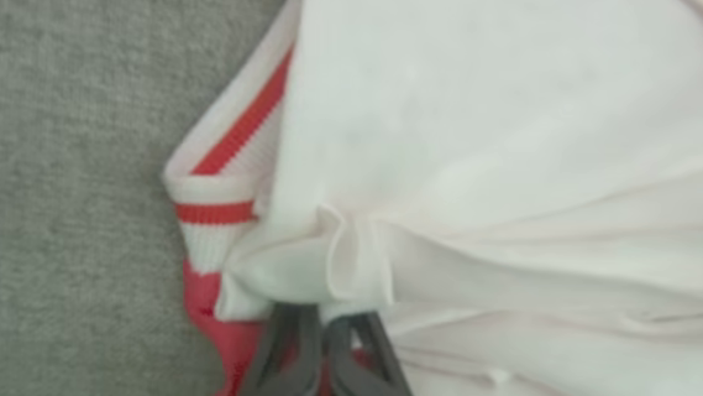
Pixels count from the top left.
Give the depth of point (192, 8) relative to the camera. (in metres) Roughly is fine.
Approximately 0.11m.
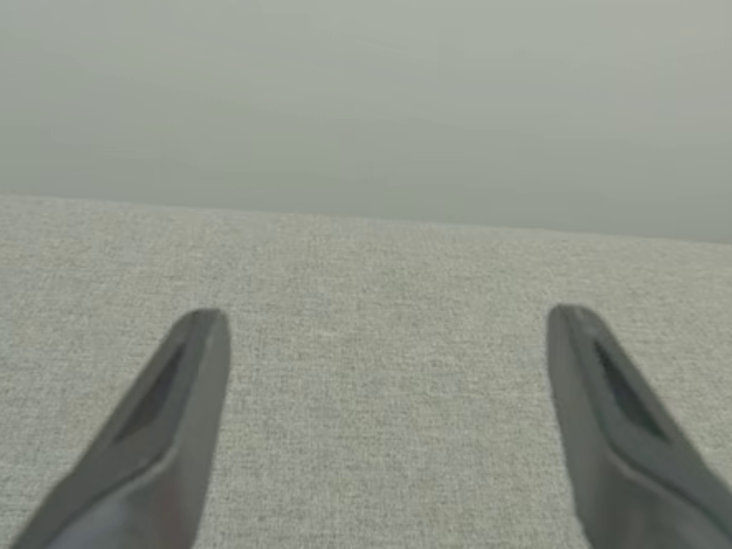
Give the depth of point (177, 76) relative to the camera. (in metres) Roughly is fine.
Approximately 0.65m.
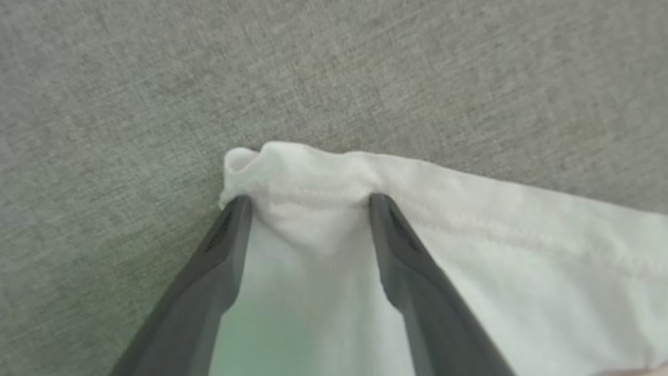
Give the depth of point (474, 349) relative to the camera. (in metres) Roughly is fine.
Approximately 0.07m.
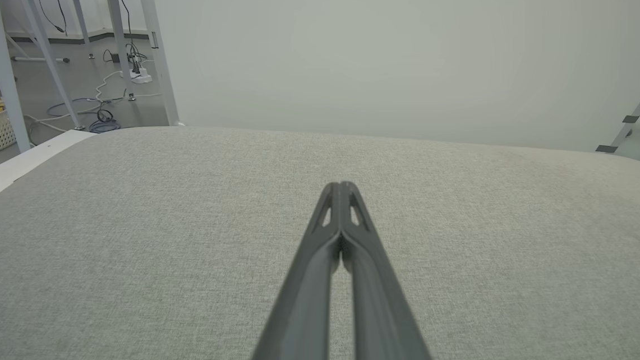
Give the depth of point (465, 242) relative to the camera. (in metres) Roughly is fine.
Approximately 0.27m.
